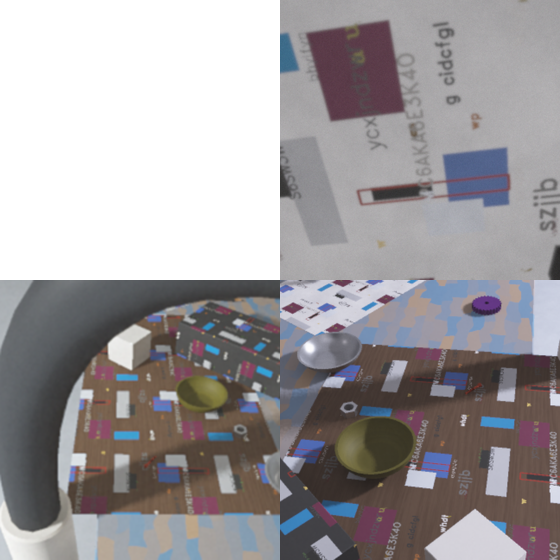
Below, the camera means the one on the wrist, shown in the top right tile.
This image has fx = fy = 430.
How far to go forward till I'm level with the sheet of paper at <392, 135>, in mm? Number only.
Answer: 56
